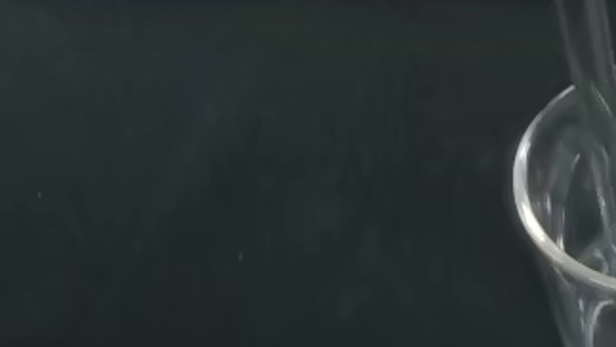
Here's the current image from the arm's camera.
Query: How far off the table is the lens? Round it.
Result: 32cm
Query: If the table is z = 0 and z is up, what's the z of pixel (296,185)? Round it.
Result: 0cm
